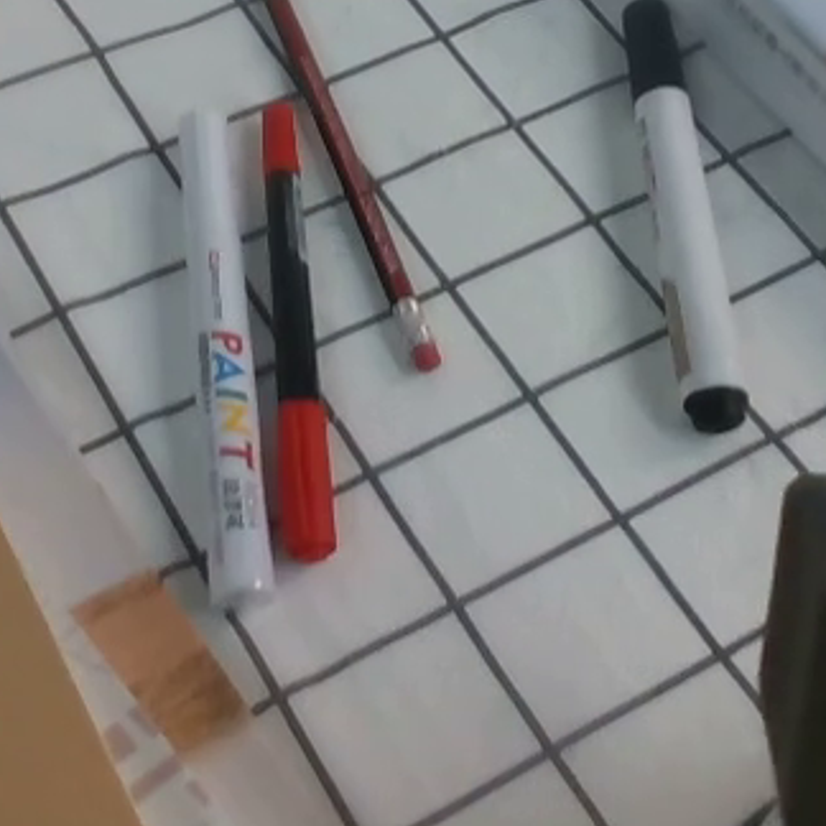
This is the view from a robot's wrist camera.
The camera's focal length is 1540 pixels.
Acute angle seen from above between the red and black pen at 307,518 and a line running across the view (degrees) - 84 deg
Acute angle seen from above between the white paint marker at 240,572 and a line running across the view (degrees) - 82 deg
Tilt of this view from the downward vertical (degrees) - 30 deg
